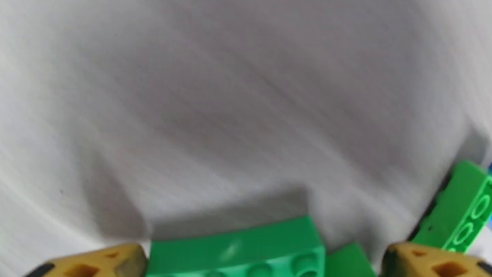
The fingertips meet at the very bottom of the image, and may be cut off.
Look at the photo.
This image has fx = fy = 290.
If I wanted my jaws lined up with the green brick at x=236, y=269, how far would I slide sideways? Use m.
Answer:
It's 0.01 m to the left.
